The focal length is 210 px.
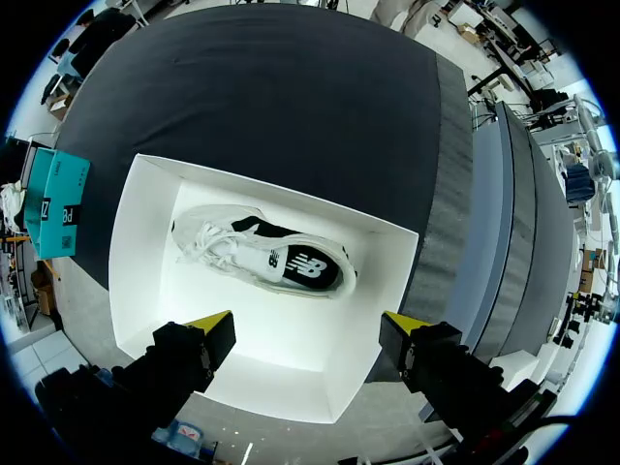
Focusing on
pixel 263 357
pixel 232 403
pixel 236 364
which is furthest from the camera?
pixel 263 357

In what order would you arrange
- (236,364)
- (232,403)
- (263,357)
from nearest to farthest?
(232,403) → (236,364) → (263,357)

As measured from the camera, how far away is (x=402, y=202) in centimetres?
35.6

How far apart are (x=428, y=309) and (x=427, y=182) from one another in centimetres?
27.1

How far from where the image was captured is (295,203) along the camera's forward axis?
10.96 inches

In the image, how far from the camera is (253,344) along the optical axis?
1.118ft

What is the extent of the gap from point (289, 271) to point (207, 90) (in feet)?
1.37

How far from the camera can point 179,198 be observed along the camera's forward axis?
0.33 metres

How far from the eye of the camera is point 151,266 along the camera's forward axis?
0.29m

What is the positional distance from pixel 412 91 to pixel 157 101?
0.62 meters

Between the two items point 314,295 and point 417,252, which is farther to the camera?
point 417,252

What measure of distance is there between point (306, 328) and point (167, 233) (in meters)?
0.32

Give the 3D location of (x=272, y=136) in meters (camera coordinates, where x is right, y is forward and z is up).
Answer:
(-0.065, 0.335, 0.183)

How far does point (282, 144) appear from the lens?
337mm

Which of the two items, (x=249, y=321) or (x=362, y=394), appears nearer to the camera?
(x=249, y=321)

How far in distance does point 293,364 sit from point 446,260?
1.266 feet

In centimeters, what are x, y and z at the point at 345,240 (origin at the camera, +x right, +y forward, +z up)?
(6.3, 34.6, -0.6)

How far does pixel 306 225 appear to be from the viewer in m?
0.34

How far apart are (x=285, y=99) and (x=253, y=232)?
10.83 inches

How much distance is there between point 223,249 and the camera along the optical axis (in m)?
0.26

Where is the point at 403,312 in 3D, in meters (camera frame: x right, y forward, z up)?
(0.193, 0.365, -0.153)

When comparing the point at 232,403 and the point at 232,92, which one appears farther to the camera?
the point at 232,92

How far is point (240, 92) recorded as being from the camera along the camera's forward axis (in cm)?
32.6
